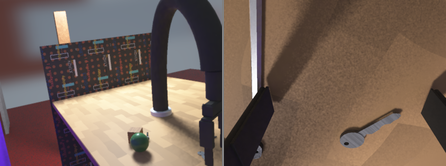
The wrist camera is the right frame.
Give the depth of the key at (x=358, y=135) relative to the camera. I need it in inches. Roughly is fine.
5
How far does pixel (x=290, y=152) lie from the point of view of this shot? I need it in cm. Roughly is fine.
14
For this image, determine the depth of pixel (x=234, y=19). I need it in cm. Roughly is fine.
8
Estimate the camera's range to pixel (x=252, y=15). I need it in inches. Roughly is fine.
3
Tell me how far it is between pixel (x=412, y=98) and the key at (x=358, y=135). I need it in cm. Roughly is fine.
5
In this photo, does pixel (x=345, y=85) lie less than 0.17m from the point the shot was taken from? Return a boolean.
True
